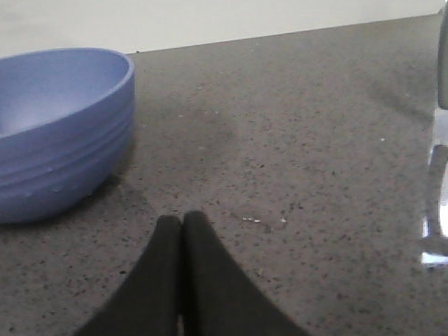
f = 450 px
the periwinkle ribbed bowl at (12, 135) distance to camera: 199 millimeters
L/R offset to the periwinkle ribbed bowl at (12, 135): Left 76 millimeters
